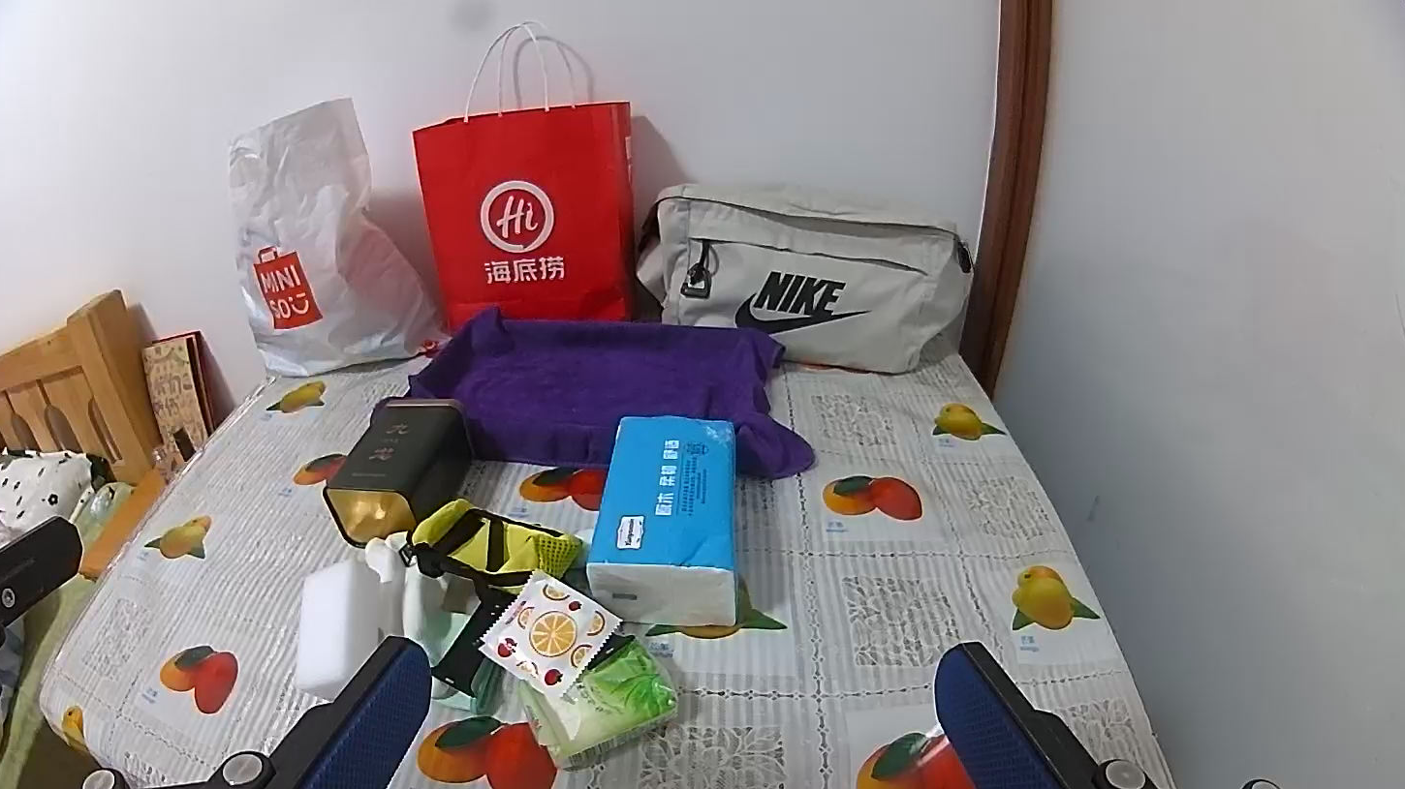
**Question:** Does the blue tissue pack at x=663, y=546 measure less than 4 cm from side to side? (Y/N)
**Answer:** N

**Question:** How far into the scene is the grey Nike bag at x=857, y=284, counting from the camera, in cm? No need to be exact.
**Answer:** 59 cm

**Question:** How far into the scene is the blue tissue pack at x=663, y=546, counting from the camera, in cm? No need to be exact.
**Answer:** 35 cm

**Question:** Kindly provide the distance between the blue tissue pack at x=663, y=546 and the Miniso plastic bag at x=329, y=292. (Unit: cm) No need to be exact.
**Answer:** 50 cm

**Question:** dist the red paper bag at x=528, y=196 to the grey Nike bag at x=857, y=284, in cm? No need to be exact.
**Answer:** 37 cm

